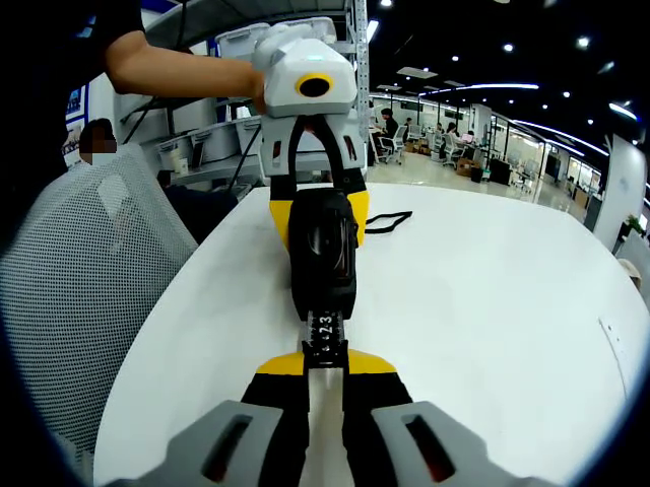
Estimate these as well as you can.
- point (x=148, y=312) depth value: 18.3 centimetres
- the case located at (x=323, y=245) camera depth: 13.2 centimetres
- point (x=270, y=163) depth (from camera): 16.8 centimetres
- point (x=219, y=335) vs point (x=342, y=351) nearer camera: point (x=342, y=351)
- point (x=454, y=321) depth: 15.5 centimetres
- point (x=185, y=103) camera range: 105.2 centimetres
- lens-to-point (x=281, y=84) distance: 12.1 centimetres
